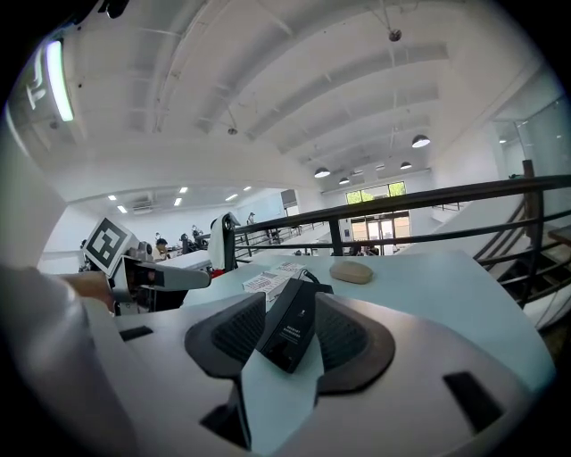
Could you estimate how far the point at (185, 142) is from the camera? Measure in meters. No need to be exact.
~2.64 meters
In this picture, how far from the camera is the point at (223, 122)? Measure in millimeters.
~2577 millimeters
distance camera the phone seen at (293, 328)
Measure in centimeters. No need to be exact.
~23 centimeters
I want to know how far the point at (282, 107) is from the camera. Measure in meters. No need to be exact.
~2.74 meters
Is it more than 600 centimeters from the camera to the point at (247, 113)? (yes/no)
no
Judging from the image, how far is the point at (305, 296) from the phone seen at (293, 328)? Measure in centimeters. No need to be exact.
~8 centimeters
